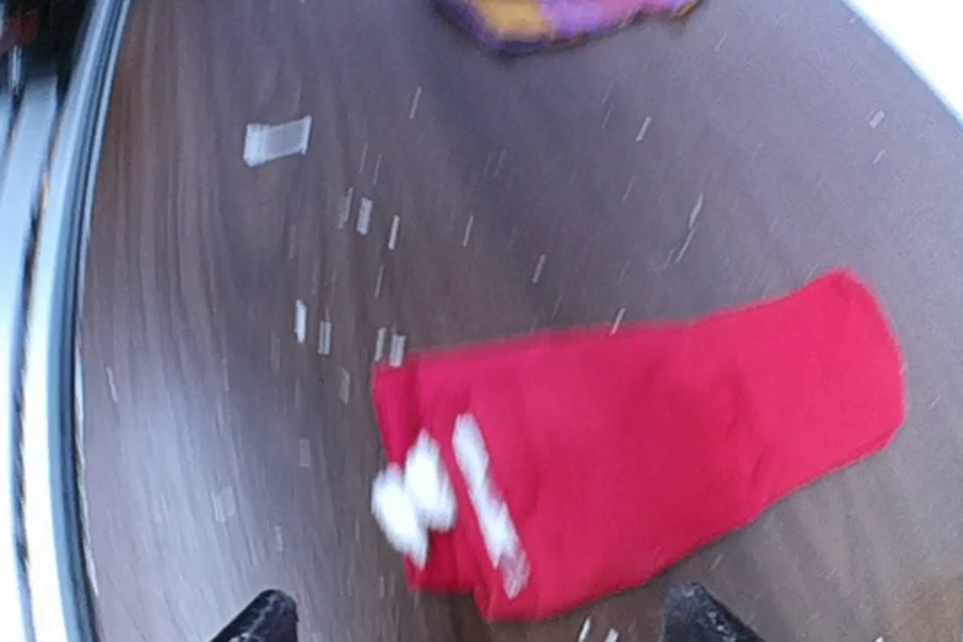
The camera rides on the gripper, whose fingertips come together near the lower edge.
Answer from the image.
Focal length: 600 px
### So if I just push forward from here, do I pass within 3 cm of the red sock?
No.

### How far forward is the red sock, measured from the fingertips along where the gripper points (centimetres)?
10.7 cm.

